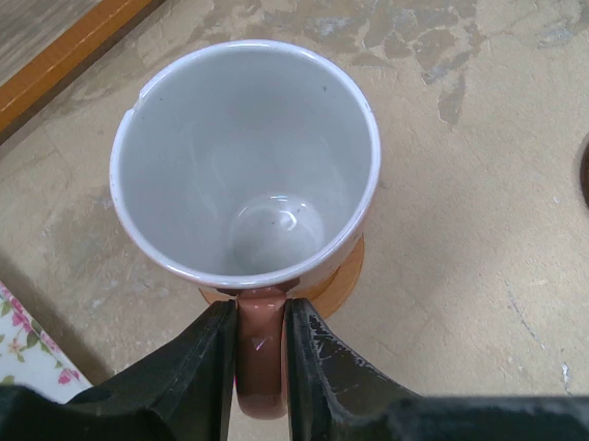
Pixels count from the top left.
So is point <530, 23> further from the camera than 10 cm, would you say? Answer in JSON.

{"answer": true}

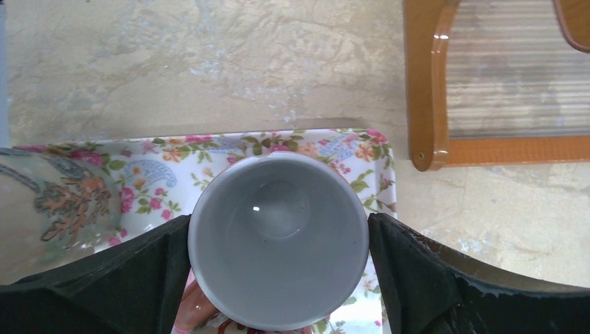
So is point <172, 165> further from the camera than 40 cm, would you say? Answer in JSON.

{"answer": false}

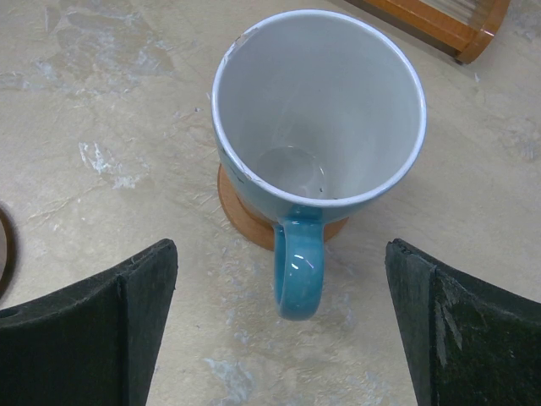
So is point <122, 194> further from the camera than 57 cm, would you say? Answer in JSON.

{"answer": false}

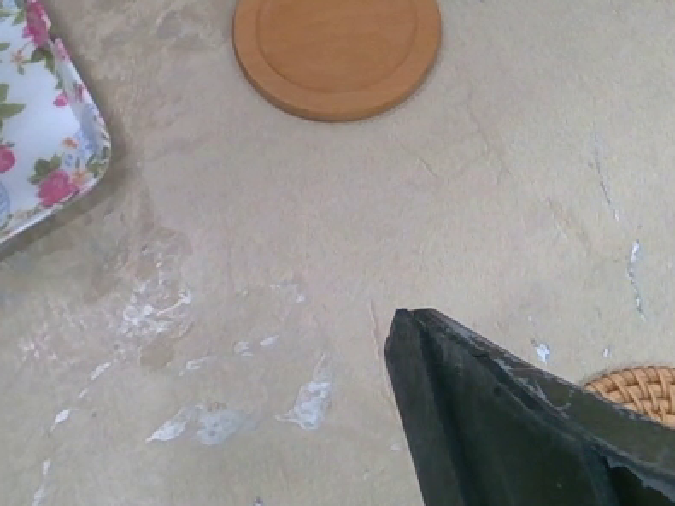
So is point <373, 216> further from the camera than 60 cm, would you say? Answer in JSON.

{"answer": false}

